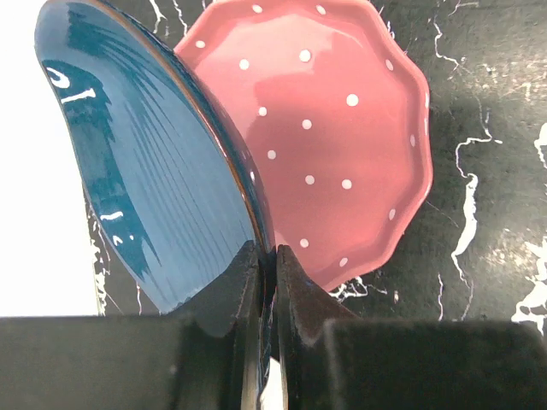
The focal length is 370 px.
Seen from the camera, the pink white-dotted scalloped plate @ 328,128 lies at a depth of 23.0 centimetres.
Weighing point 190,90 against the black marbled table @ 517,171 for camera distance, the nearer is point 190,90.
Between the glossy dark blue round plate @ 149,171 and the black marbled table @ 517,171, the distance is 18.8 centimetres.
The actual distance between point 138,259 and the pink white-dotted scalloped plate @ 328,128 is close to 13.5 centimetres.
